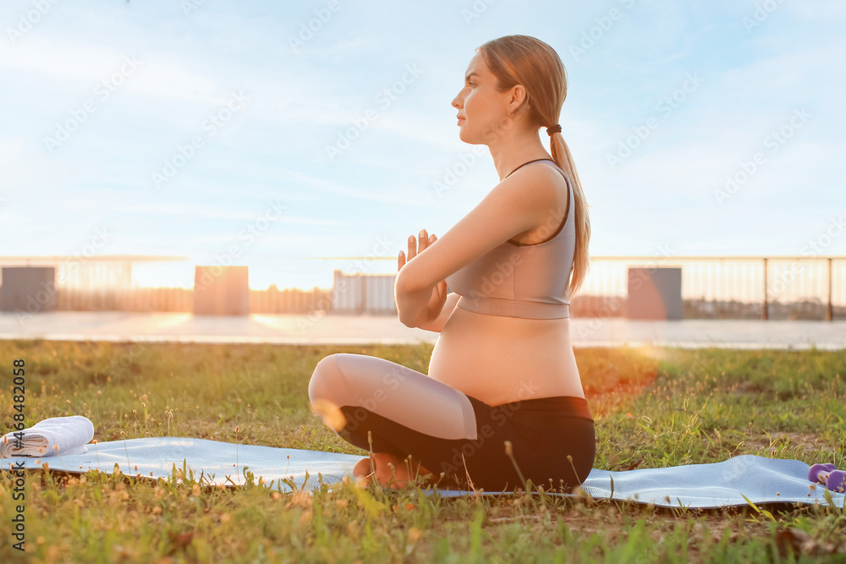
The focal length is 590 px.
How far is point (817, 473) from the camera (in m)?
2.71
